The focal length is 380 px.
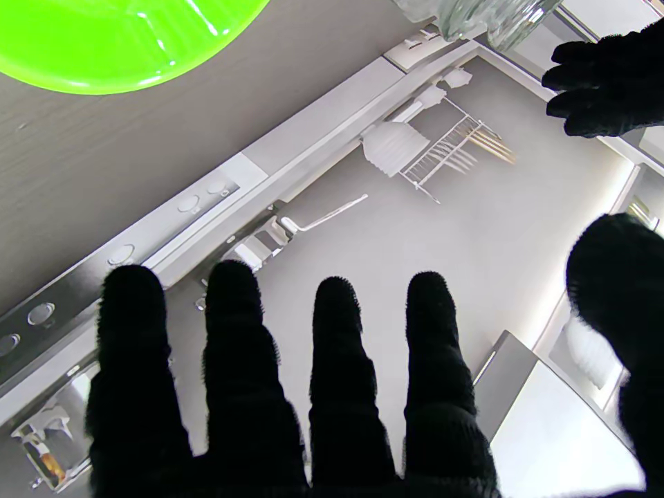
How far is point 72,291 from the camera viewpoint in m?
0.444

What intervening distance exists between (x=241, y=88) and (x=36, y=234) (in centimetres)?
24.9

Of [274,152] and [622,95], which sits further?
[274,152]

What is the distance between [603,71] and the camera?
0.258m

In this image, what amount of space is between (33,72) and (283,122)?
0.446m

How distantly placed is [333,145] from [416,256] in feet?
0.689

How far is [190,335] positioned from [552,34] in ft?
3.353

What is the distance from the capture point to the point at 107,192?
14.95 inches

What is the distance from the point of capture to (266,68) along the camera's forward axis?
0.414 m

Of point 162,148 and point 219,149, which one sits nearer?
point 162,148

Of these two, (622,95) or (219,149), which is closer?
(622,95)

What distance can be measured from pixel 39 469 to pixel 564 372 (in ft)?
1.996

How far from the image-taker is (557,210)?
0.612 meters

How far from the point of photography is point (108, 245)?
0.466m

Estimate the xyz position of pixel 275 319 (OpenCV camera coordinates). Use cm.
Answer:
(-6.8, 8.5, 45.6)

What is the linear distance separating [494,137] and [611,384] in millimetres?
404

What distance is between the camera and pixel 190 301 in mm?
450

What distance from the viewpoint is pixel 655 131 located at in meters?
0.760

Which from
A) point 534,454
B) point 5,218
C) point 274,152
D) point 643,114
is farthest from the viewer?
point 274,152

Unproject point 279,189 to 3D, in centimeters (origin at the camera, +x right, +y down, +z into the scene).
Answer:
(-7.5, -8.4, 53.1)

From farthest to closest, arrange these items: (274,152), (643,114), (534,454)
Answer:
(274,152) > (534,454) > (643,114)

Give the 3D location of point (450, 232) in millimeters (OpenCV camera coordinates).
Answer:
(171, -24, 551)

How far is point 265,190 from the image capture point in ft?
1.734
